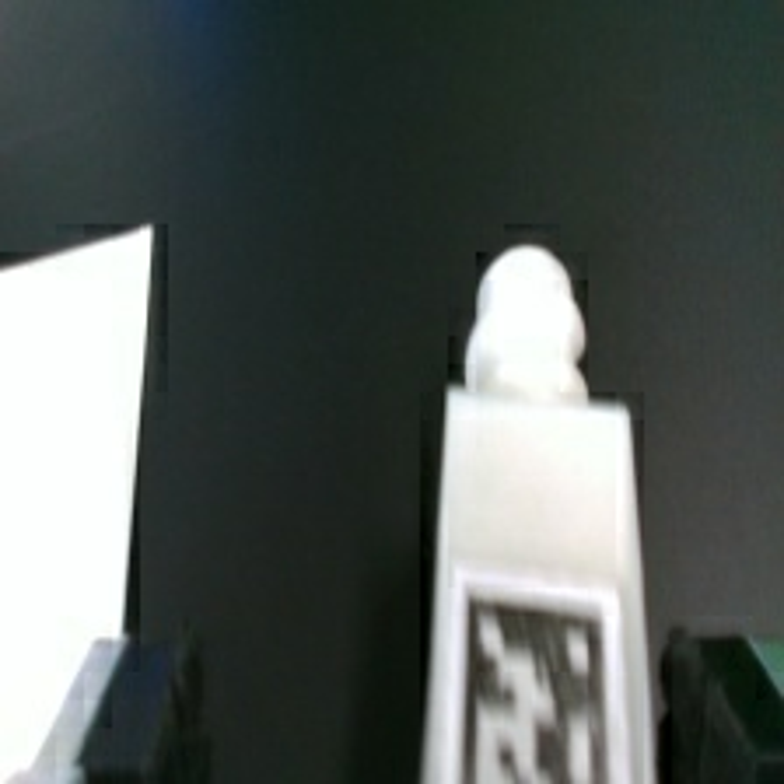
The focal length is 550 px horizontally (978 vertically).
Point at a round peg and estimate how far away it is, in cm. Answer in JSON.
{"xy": [526, 323], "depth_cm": 10.6}
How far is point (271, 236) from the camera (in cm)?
15.4
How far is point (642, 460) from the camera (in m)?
0.124
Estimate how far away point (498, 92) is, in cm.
16.8
